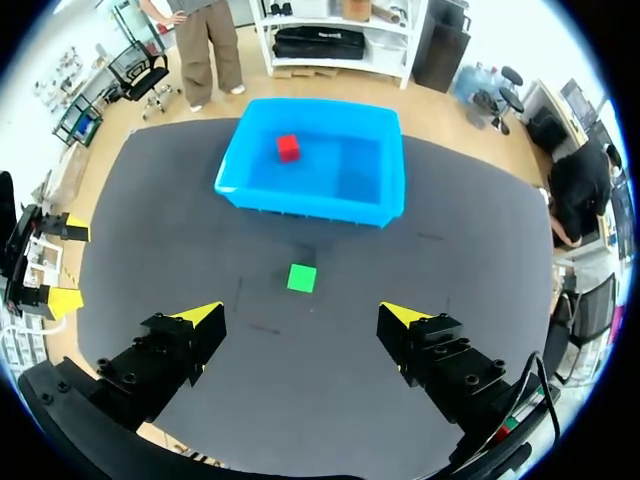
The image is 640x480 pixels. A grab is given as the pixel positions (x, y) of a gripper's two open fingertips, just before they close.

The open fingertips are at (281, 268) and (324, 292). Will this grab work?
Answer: Yes

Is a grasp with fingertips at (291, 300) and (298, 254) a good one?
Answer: Yes

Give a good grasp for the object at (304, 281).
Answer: [[284, 274], [322, 283]]

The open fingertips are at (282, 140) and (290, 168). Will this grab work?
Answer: Yes

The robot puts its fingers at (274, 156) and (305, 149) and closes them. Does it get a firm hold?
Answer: Yes

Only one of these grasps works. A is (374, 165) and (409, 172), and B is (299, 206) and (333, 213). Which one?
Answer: A

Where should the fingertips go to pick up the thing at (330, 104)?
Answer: [[311, 225], [320, 194]]

